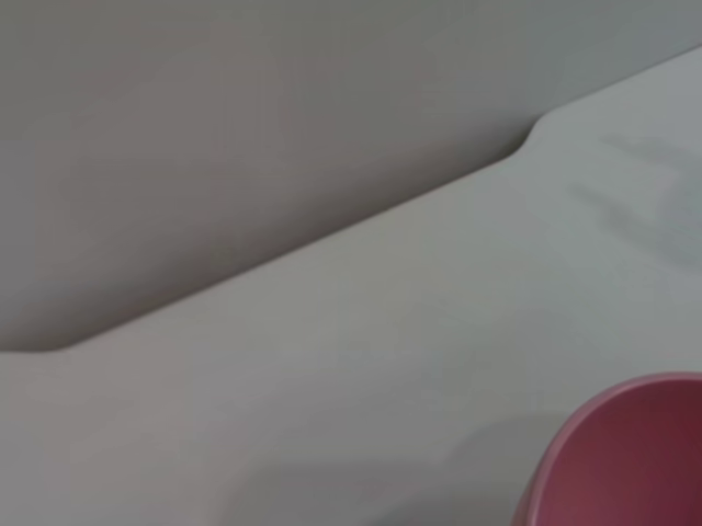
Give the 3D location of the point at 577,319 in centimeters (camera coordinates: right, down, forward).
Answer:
(12.9, 3.0, 37.1)

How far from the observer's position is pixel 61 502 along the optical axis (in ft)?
1.03

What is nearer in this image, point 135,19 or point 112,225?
point 135,19

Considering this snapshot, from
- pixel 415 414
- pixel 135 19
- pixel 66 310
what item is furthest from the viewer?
pixel 66 310

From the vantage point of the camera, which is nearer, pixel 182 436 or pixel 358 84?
pixel 182 436

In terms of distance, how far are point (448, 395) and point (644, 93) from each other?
0.31 m

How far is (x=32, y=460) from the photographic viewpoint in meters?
0.33

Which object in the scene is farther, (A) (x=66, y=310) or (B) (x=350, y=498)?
(A) (x=66, y=310)

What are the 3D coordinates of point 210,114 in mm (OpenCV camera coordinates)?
(-69, -78, 345)

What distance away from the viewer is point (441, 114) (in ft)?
1.44

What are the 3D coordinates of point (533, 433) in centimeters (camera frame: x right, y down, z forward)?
(9.2, 8.2, 32.7)

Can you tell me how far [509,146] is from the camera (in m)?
0.50

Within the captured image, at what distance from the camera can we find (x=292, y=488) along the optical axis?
1.028 feet

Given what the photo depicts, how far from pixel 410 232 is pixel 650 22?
24.9 cm

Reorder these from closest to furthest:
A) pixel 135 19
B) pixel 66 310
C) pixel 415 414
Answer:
pixel 135 19 → pixel 415 414 → pixel 66 310

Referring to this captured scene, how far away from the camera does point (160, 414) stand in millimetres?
341

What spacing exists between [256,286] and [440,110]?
6.52 inches

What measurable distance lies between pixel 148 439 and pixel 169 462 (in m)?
0.02

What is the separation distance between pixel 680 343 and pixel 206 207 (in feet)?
0.89

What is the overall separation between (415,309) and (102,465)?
0.593 feet

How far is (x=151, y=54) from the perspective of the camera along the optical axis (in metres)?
0.31

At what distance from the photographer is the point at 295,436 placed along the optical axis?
1.084 ft

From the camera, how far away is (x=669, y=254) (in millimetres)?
400
